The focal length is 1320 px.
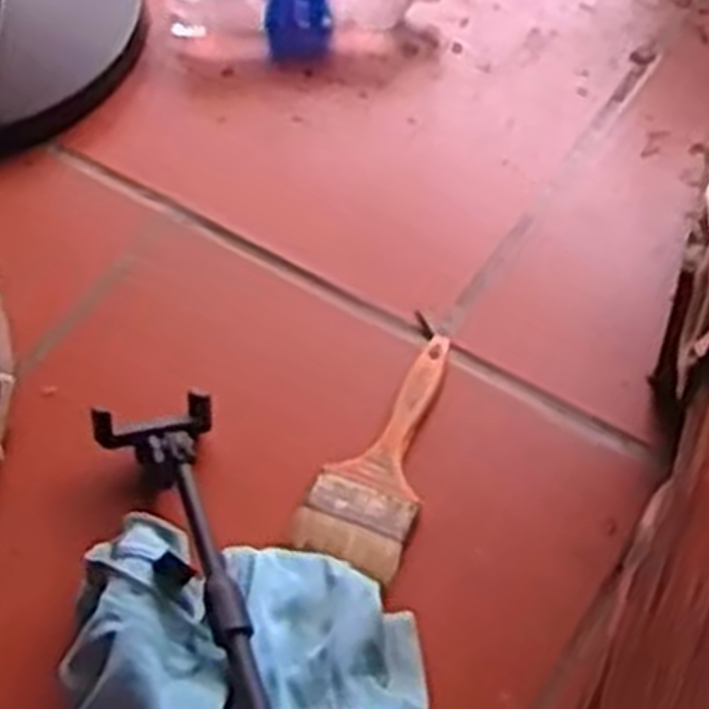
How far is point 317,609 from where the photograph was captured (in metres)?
0.747

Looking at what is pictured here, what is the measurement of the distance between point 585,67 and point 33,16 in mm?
409

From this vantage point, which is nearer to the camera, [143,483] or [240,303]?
[143,483]

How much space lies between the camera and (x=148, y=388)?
2.846ft

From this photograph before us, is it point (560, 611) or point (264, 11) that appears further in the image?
point (264, 11)

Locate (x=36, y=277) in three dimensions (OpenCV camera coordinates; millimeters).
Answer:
(-220, -53, 920)

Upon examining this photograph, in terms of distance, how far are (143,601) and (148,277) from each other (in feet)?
0.948

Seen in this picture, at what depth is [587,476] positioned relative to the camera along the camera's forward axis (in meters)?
0.813

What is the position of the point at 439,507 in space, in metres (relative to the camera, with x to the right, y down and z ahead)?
(0.052, 0.094, 0.811)

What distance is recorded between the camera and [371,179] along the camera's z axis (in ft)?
3.157

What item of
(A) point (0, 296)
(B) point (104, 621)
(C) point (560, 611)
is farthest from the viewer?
(A) point (0, 296)

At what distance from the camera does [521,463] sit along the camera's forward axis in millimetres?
821

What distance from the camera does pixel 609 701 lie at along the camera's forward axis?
60.1cm

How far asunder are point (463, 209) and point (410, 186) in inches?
1.76

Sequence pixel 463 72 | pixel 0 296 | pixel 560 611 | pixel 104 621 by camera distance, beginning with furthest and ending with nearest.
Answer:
pixel 463 72
pixel 0 296
pixel 560 611
pixel 104 621

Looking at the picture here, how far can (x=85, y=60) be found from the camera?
39.12 inches

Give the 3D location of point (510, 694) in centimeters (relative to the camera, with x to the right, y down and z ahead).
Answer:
(9.0, 19.5, 74.7)

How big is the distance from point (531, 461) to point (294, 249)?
0.781ft

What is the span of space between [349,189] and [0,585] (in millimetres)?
372

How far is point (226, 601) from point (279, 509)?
0.098m

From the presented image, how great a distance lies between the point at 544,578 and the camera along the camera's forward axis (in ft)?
2.571

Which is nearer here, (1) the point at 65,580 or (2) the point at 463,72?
(1) the point at 65,580

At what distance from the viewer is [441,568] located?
792 mm
